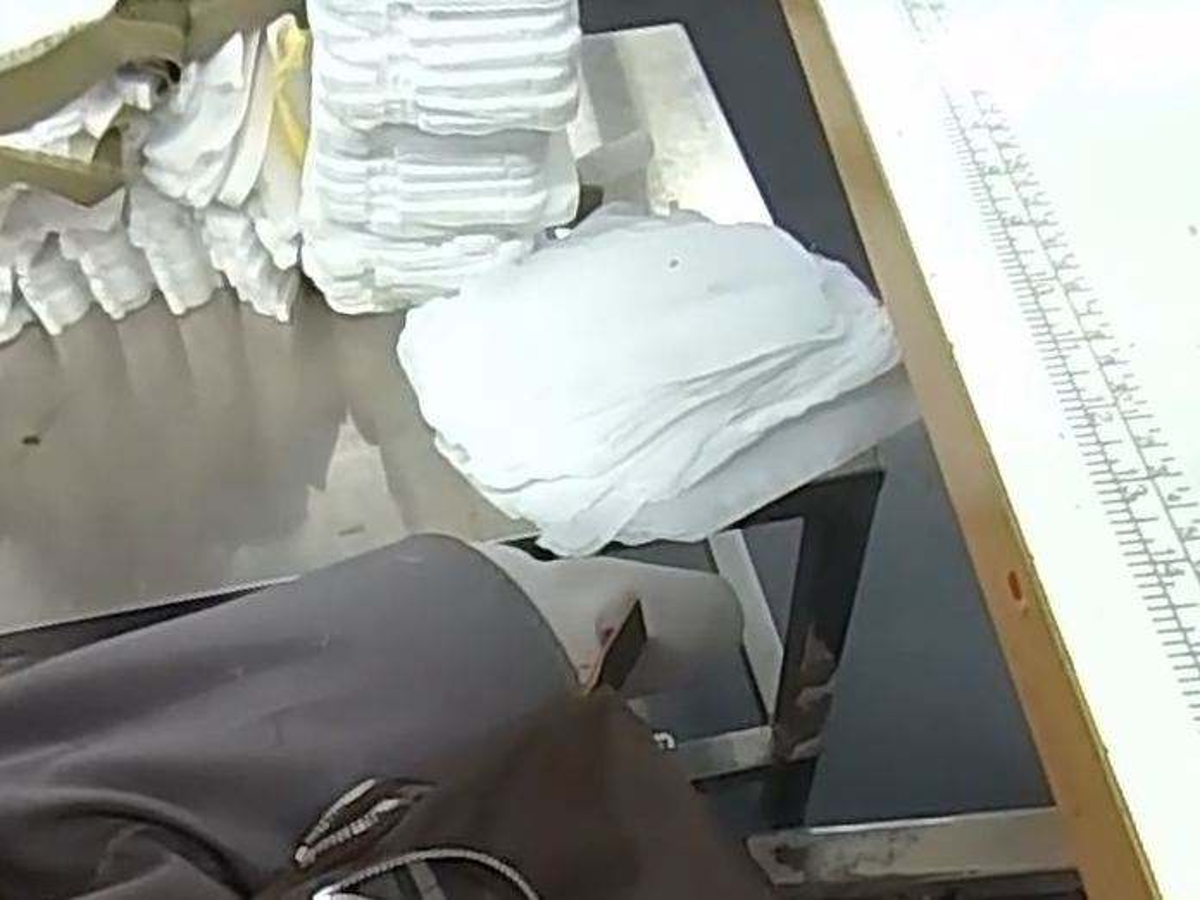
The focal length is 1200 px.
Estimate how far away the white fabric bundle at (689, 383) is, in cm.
68.2
